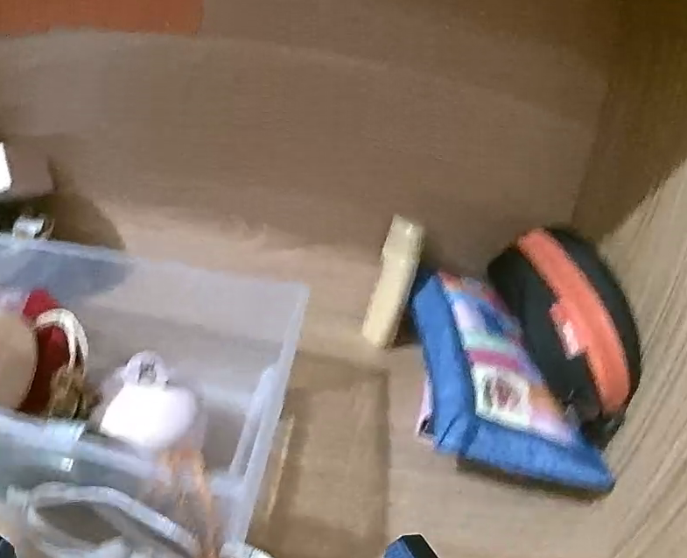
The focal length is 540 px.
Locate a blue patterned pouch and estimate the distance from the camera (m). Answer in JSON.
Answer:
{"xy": [495, 382], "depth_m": 0.300}

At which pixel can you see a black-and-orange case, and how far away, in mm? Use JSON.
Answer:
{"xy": [574, 321], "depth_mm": 300}

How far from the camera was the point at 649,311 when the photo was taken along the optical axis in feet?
1.017

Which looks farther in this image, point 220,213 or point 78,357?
point 220,213

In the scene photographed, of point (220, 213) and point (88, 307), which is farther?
point (220, 213)

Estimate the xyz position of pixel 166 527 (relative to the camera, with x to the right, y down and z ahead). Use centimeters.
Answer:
(-6.3, 9.1, 17.5)

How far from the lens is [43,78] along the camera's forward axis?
364 mm

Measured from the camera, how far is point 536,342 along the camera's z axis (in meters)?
0.318

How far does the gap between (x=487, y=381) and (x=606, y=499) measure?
12.0cm

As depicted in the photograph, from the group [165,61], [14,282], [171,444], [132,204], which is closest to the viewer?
[171,444]

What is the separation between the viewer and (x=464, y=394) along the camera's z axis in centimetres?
28.8

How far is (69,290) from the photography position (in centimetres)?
31.0

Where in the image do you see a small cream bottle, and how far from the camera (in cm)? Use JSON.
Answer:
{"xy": [395, 281], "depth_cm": 39.7}

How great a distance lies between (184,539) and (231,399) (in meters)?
0.144

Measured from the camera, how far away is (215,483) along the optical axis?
0.162m

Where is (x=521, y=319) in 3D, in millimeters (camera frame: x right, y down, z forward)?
(116, 21, 339)

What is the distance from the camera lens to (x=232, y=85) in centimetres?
38.4

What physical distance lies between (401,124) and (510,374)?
20.0cm

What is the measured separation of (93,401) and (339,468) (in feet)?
0.465

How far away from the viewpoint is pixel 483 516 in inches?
11.23
